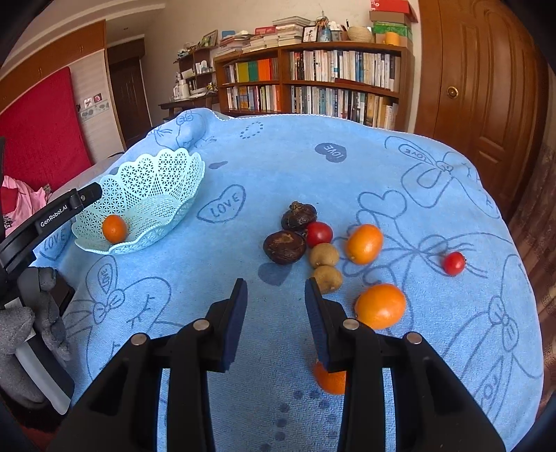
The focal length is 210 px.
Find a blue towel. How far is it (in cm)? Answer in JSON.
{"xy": [412, 185], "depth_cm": 29.1}
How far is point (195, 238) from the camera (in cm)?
24.4
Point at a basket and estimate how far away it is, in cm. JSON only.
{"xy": [151, 192], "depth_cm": 31.8}
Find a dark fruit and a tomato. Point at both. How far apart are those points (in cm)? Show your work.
Dark fruit: pixel (284, 247), depth ~ 20.4 cm
Tomato: pixel (319, 233), depth ~ 21.4 cm
Gap across the image ~ 3.8 cm
Depth gap = 21.4 - 20.4 = 1.0 cm
Distance = sqrt(gap across the image**2 + depth gap**2) = sqrt(3.8**2 + 1.0**2) = 3.9 cm
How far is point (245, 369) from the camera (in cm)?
13.9
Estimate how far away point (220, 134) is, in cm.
48.7
